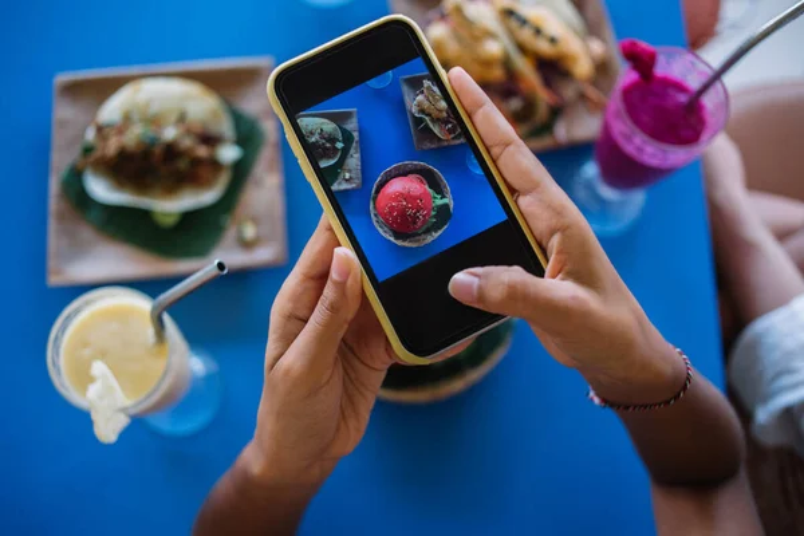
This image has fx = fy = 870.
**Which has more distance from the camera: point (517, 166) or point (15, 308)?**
point (15, 308)

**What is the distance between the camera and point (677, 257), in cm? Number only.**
61.4

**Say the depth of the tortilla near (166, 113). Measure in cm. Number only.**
63.0

